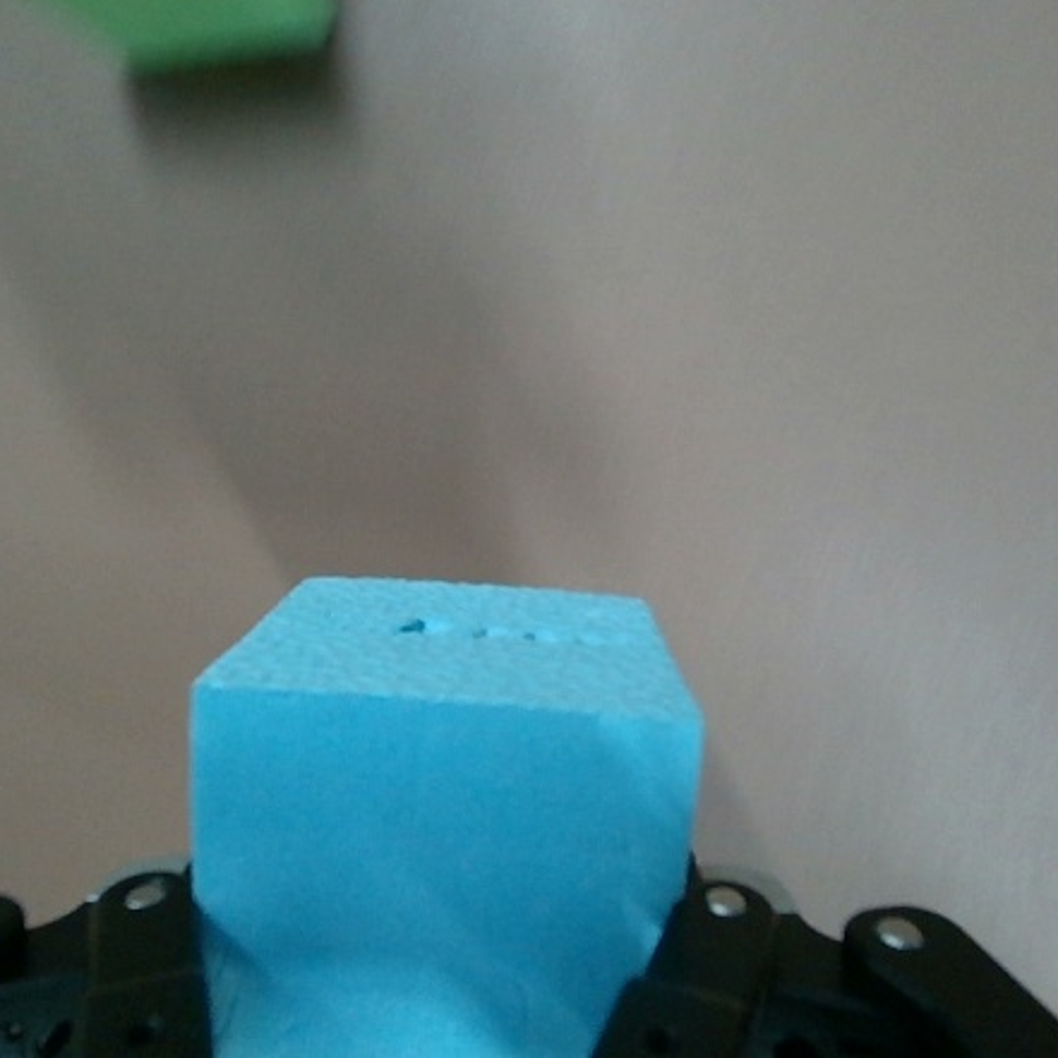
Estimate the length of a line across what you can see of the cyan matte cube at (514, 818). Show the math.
Actual size ≈ 5.7 cm
Opposite edges: (193, 818), (692, 818)
Size in pixels = 692 - 193 = 499 px
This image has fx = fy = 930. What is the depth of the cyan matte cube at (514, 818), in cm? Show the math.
Depth = focal length * actual size / size in pixels = 930 * 5.7 / 499 = 10.6 cm
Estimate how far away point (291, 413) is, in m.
0.255
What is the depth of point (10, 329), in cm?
26.4
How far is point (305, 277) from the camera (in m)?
0.250
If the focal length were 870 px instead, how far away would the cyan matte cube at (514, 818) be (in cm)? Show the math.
Depth = focal length * actual size / size in pixels = 870 * 5.7 / 499 = 9.9 cm
